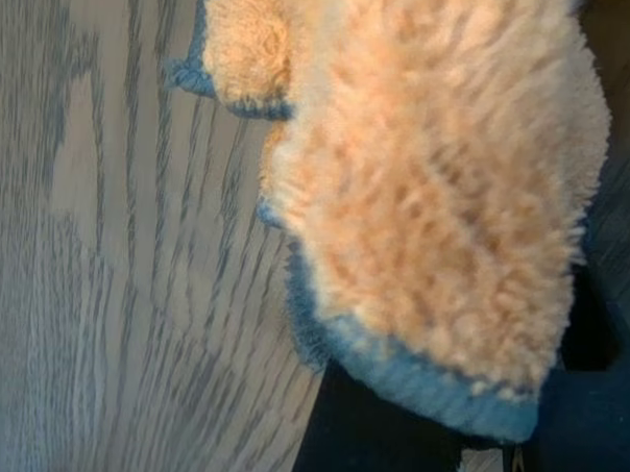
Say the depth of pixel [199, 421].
243mm

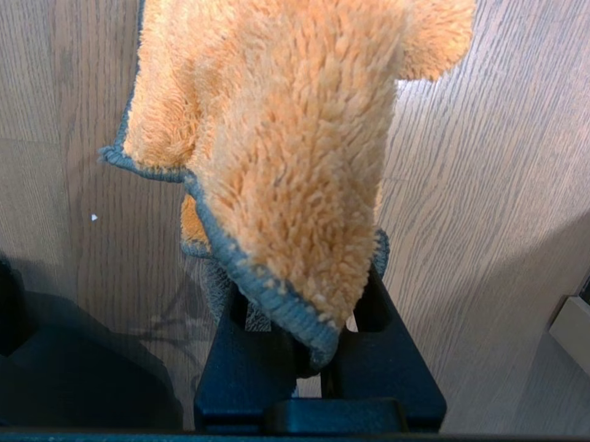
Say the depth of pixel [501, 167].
417mm

